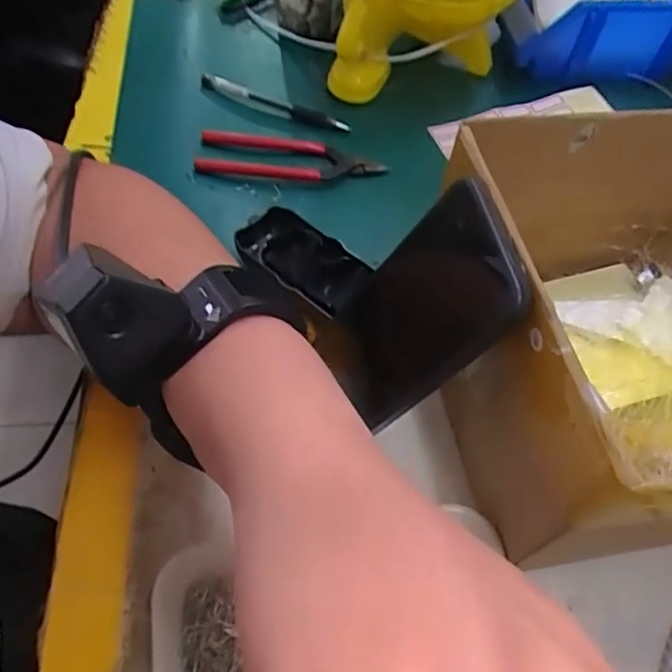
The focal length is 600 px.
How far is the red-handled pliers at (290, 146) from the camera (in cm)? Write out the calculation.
Edges: (198, 158), (384, 174)
True span parallel to the image plane: about 14.9 cm
Span in the image = sqrt((384 - 198)^2 + (174 - 158)^2) = 187 px
Depth = focal length * true span / span in the image = 600 * 14.9 / 187 = 47.8 cm
